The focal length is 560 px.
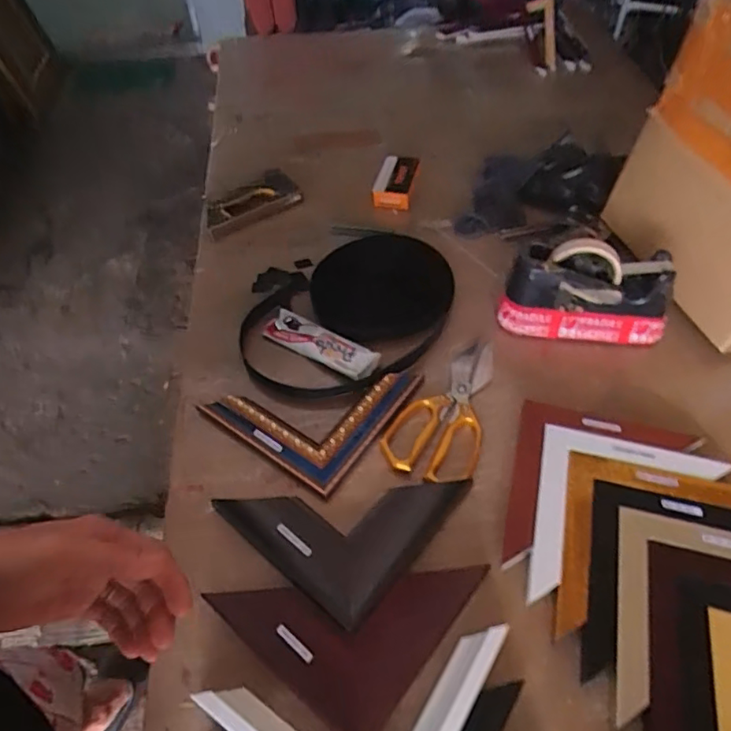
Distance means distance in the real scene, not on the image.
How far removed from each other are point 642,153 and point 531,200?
0.187 meters

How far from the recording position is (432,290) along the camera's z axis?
2.761 feet

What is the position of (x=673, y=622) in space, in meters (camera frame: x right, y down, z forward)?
(0.290, 0.242, 0.527)

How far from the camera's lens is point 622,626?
525 millimetres

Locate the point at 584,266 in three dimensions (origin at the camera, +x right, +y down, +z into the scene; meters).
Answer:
(0.278, -0.125, 0.709)

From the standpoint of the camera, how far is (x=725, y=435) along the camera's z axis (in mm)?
674

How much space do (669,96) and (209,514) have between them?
747 mm

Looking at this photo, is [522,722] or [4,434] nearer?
[522,722]

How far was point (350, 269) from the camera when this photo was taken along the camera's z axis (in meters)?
0.845

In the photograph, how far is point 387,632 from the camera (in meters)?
0.533

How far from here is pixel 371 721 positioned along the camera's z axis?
1.644ft

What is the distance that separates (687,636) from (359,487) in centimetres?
34.3

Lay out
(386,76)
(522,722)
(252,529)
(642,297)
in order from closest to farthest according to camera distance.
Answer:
(522,722) < (252,529) < (642,297) < (386,76)

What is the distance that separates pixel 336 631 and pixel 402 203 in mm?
674

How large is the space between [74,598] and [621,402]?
613mm

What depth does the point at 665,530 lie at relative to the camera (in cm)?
57.8

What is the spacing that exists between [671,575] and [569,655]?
133 millimetres

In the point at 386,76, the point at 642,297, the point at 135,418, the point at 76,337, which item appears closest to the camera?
the point at 642,297

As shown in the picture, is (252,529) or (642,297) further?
(642,297)

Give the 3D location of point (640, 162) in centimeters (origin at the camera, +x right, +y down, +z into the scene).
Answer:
(37.6, -27.7, 76.5)

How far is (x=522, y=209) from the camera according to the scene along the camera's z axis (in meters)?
0.918

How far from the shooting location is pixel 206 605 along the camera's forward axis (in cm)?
54.1

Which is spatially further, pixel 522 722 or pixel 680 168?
pixel 680 168
